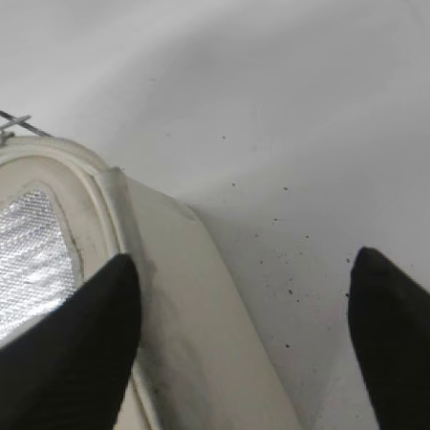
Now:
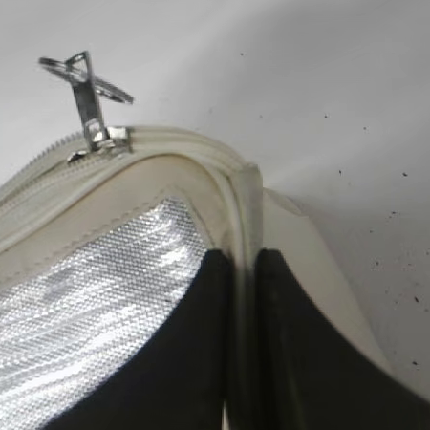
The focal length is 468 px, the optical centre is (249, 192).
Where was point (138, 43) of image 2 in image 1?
[61, 63]
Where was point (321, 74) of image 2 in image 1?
[222, 102]
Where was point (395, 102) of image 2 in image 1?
[280, 130]
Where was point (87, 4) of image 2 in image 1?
[15, 24]
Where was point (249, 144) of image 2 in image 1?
[158, 158]
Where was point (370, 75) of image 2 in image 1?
[261, 107]
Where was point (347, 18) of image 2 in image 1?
[245, 58]
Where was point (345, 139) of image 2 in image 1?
[239, 158]
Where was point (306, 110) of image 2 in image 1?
[208, 131]
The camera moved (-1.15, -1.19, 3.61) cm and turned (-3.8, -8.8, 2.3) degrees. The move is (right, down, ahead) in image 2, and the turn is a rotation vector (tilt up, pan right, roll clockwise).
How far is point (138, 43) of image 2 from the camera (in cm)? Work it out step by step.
Same point in image 1: (61, 63)
Lens distortion: small
Corrected for the turn = (61, 63) rotated by (3.8, 8.8, -2.3) degrees = (132, 42)
Disparity in x = 132 - 138 = -6 px, too small to triangulate
Depth ≈ 26.2 cm
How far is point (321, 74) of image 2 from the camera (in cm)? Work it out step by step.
Same point in image 1: (222, 102)
Lens distortion: small
Corrected for the turn = (222, 102) rotated by (3.8, 8.8, -2.3) degrees = (290, 69)
Disparity in x = 290 - 321 = -31 px
Pixels from centre = 290 - 249 = 41 px
Depth = (focal length × move right - pixels from centre × move ahead) / disparity = (468 × (-1.15) - 41 × 3.61) / (-31) = (-538.2 - 148.01) / (-31) = -686.21 / (-31) = 22.1 cm
